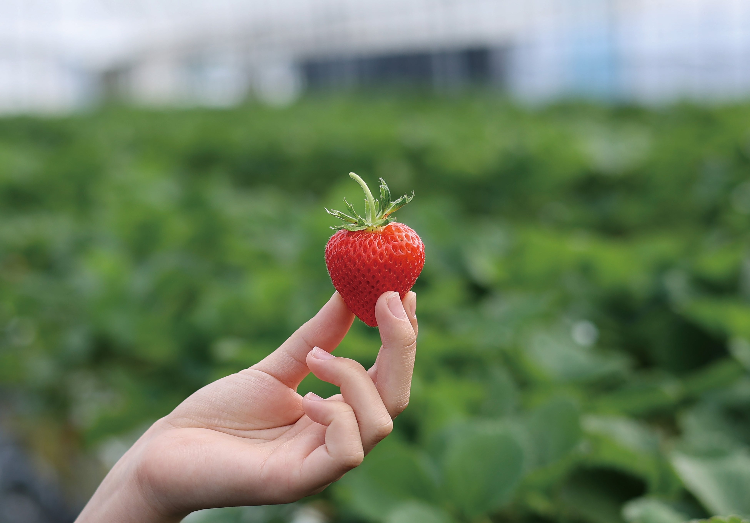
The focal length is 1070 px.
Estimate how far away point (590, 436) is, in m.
0.539
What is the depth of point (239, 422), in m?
0.402
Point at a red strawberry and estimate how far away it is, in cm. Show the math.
Pixel: (373, 253)
Opposite edges: (364, 321), (382, 180)
Apparent span = √((382 − 364)² + (321 − 180)²) = 142 px
Real span ≈ 5.2 cm
Depth = focal length × real span ÷ apparent span = 1070 × 5.2 ÷ 142 = 39.2 cm
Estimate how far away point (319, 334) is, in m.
0.387
